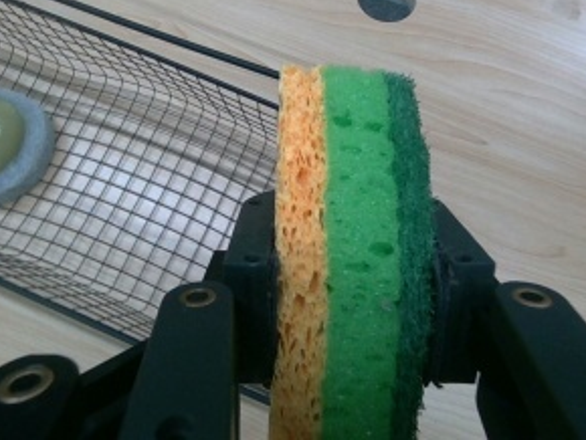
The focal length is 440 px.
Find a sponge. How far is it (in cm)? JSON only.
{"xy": [354, 235], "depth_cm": 7.6}
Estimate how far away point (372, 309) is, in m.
0.07
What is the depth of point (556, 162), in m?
0.33
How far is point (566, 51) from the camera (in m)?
0.36
